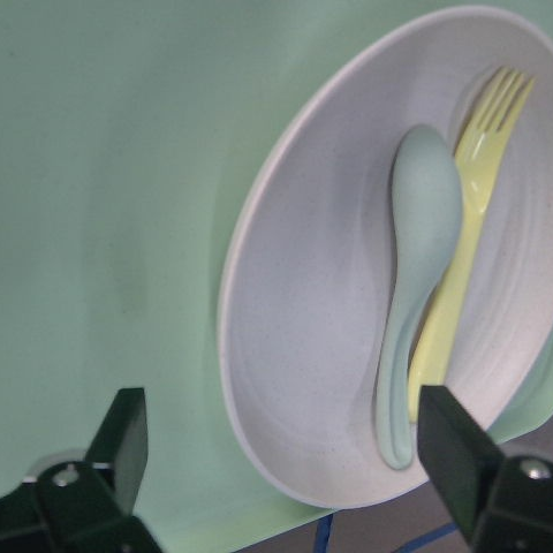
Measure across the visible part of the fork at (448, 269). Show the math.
Physical size ~ 15.0 cm
Endpoints: (408, 403), (509, 69)
Apparent size = sqrt((509 - 408)**2 + (403 - 69)**2) = 349 px
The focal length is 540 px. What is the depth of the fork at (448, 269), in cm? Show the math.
Depth = focal length * physical size / apparent size = 540 * 15.0 / 349 = 23.2 cm
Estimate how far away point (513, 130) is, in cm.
23.5
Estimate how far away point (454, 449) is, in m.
0.122
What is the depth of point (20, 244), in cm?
15.5
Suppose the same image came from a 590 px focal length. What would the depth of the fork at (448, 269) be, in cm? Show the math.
Depth = focal length * physical size / apparent size = 590 * 15.0 / 349 = 25.4 cm
